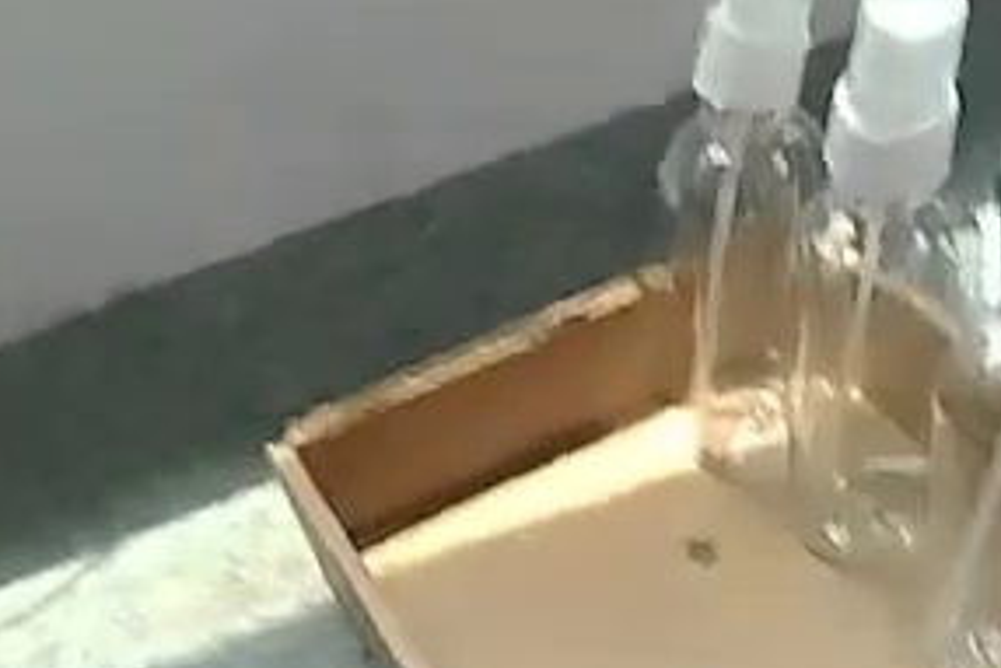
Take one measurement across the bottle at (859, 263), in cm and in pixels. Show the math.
Physical size: about 2.9 cm
Edge pixels: (809, 258), (951, 273)
Size in the image = sqrt((951 - 809)^2 + (273 - 258)^2) = 143 px
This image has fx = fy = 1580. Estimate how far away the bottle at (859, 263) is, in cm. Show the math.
Depth = focal length * physical size / size in the image = 1580 * 2.9 / 143 = 32.0 cm
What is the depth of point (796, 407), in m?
0.374
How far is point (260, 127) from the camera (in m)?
0.497
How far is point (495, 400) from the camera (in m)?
0.402
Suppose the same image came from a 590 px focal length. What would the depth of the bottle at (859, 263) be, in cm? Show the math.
Depth = focal length * physical size / size in the image = 590 * 2.9 / 143 = 12.0 cm
